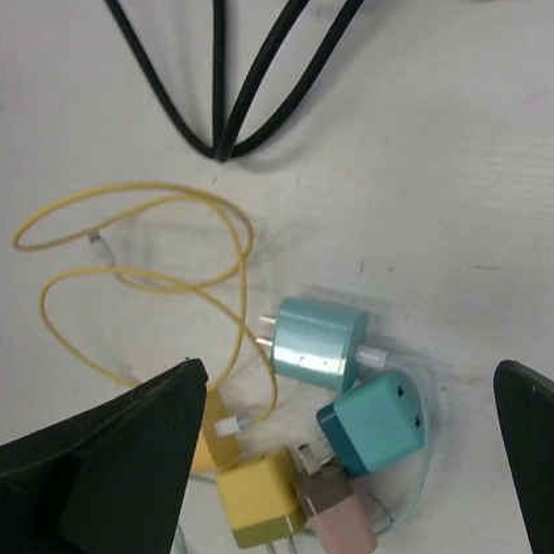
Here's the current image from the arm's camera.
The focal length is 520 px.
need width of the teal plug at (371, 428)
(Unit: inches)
2.0 inches.
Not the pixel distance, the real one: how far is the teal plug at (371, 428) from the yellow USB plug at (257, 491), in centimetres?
7.8 centimetres.
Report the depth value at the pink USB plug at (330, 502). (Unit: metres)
0.263 metres.
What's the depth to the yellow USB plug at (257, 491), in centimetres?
28.4 centimetres.
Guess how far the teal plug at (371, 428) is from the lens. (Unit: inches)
10.3 inches.
